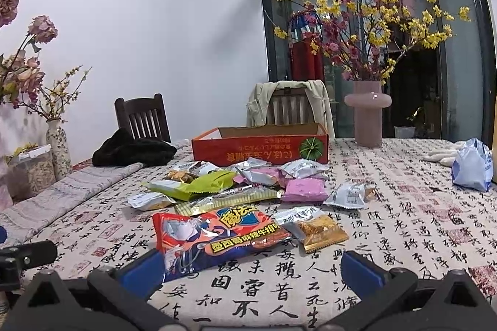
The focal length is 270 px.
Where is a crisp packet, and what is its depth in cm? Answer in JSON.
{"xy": [192, 245], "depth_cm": 27.2}
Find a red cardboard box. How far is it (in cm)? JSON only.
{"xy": [273, 144], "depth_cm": 61.1}
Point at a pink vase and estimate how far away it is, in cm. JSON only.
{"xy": [368, 101], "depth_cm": 70.3}
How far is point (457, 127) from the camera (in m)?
2.048
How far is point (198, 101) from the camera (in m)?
2.074
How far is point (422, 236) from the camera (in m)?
0.281
